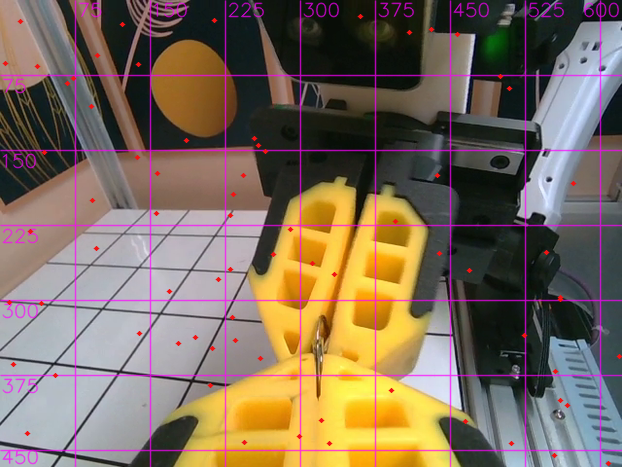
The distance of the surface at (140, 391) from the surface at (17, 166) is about 50.5 cm.
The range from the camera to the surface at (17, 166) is 68.2 cm.
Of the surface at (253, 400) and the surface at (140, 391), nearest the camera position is the surface at (253, 400).
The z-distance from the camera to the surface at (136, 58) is 72.6 cm.
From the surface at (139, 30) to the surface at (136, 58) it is 5.2 cm.
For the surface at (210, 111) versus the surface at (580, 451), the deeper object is the surface at (210, 111).
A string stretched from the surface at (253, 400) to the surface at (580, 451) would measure 39.9 cm.
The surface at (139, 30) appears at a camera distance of 69.6 cm.
